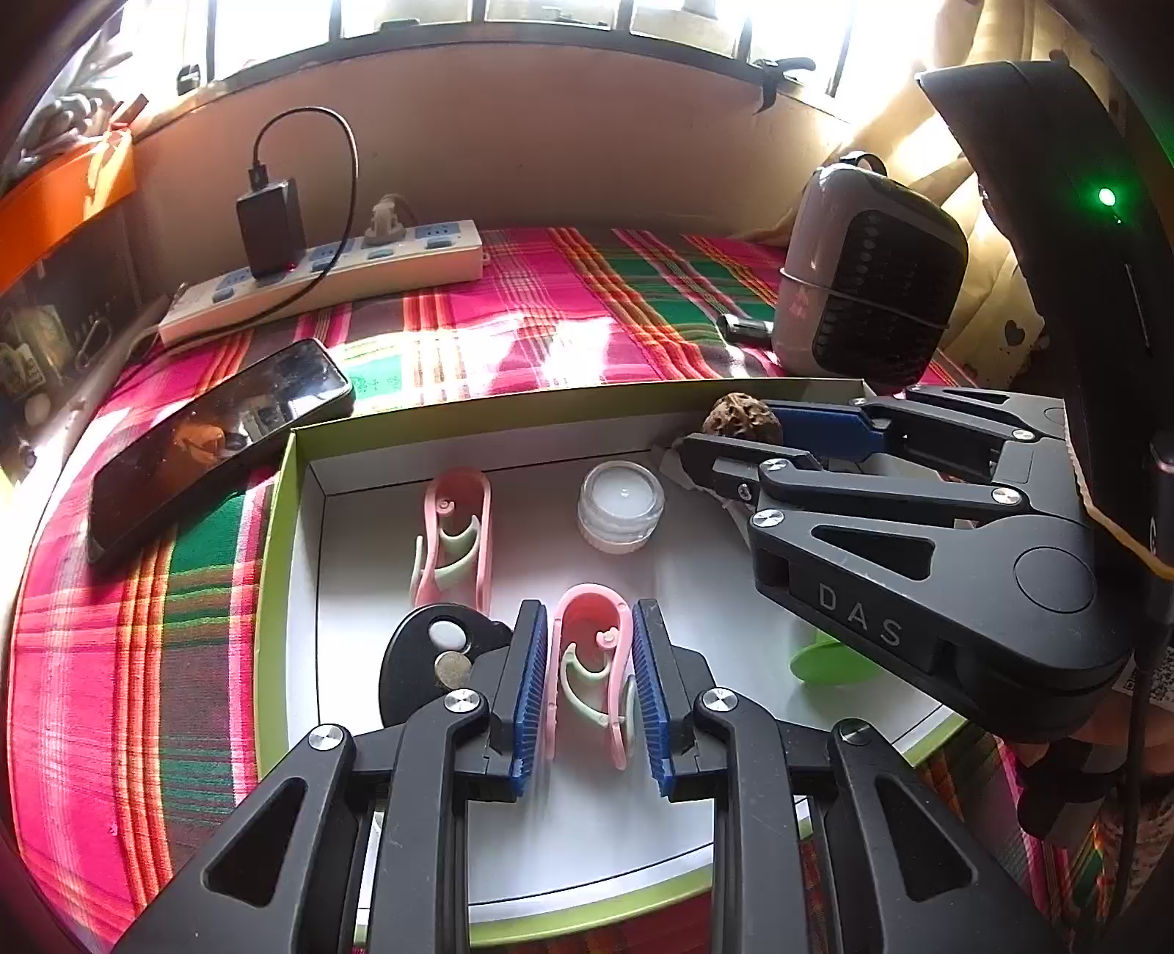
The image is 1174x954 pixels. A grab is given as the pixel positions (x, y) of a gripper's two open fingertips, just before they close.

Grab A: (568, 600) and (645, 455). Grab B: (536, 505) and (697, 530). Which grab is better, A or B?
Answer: B

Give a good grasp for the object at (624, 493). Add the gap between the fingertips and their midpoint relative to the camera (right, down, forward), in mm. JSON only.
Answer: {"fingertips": [[550, 502], [685, 538]], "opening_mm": 49, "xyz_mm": [11, 8, 156]}

